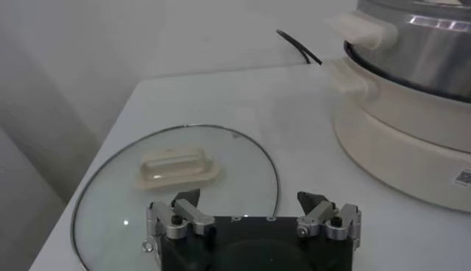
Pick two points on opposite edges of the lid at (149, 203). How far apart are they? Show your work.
Physical span ≈ 28.6 cm
Endpoints: (71, 241), (264, 150)
Span in pixels = sqrt((264 - 71)^2 + (241 - 150)^2) = 213 px
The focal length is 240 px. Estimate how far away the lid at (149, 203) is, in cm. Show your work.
Depth = focal length * physical span / span in pixels = 240 * 28.6 / 213 = 32.2 cm
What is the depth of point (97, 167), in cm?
39.4
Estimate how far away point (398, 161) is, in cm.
29.7
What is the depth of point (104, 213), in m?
0.32
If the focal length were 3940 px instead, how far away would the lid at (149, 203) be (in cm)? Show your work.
Depth = focal length * physical span / span in pixels = 3940 * 28.6 / 213 = 529.0 cm
